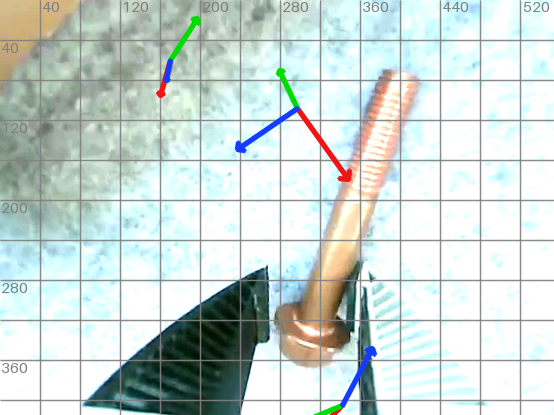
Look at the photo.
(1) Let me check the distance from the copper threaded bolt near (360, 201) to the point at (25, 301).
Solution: 0.094 metres
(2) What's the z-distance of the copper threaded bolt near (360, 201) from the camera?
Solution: 0.107 metres
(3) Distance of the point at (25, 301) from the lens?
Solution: 0.129 metres
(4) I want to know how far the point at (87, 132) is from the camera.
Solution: 0.111 metres
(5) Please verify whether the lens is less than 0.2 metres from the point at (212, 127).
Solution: Yes
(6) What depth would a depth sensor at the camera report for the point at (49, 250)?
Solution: 0.123 metres
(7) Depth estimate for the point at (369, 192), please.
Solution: 0.106 metres
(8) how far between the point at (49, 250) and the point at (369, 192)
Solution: 0.083 metres
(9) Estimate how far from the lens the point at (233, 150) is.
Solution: 0.111 metres
